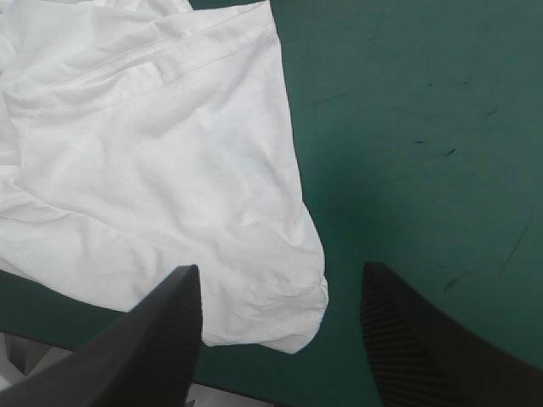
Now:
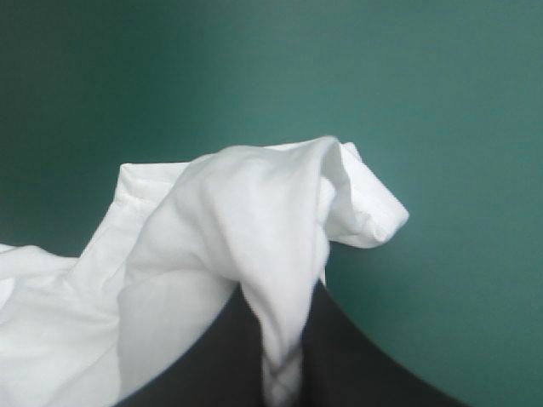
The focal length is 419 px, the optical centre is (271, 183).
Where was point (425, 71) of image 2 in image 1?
out of view
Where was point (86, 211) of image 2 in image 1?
out of view
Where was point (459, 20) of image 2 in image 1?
out of view
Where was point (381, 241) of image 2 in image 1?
out of view
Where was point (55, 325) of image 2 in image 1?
out of view
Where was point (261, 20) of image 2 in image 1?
out of view
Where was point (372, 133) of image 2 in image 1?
out of view
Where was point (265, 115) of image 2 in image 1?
out of view
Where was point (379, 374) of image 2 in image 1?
on the gripper
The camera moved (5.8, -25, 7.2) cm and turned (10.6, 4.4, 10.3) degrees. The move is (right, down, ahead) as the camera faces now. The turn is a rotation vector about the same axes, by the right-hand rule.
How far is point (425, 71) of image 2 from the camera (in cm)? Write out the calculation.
In image 1: out of view, so can't triangulate
Estimated depth ≈ 22.2 cm
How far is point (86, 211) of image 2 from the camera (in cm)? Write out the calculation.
In image 1: out of view, so can't triangulate
Estimated depth ≈ 22.7 cm
